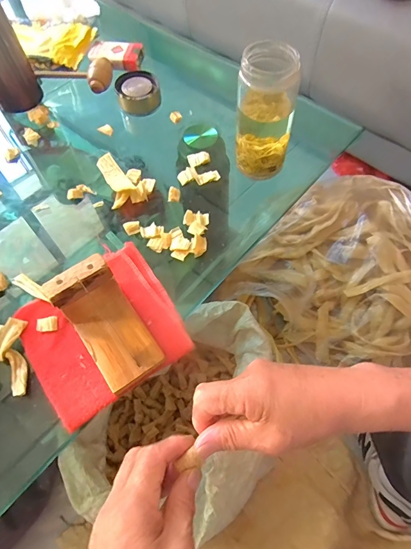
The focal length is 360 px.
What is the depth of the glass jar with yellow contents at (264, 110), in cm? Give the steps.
Opposite edges: (274, 41), (255, 180)
Physical size ≈ 17.3 cm
Apparent size = √((274 − 255)² + (180 − 41)²) = 140 px
Distance from the camera = focal length × physical size / apparent size = 360 × 17.3 / 140 = 44.5 cm
